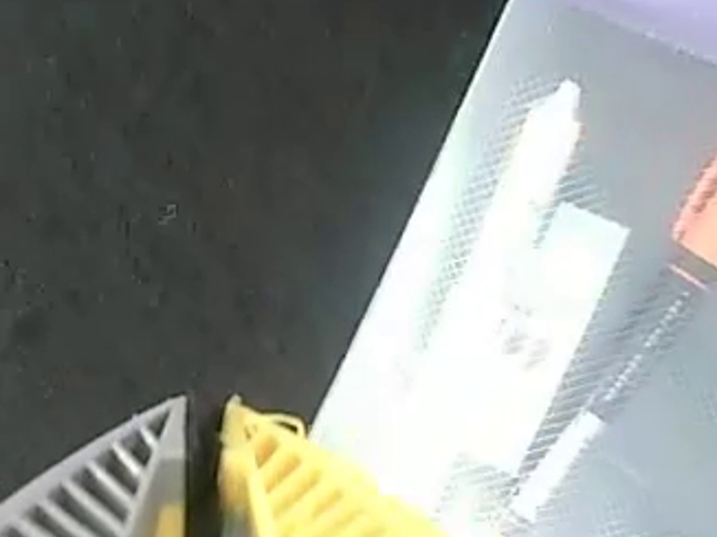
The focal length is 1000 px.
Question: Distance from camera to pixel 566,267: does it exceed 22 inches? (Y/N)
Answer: N

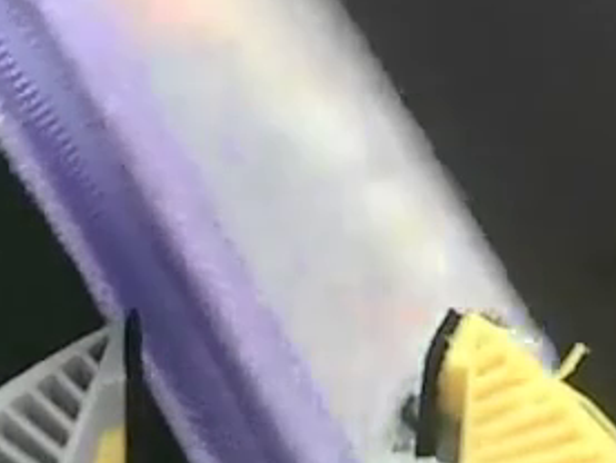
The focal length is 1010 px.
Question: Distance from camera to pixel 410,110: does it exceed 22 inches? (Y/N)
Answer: N

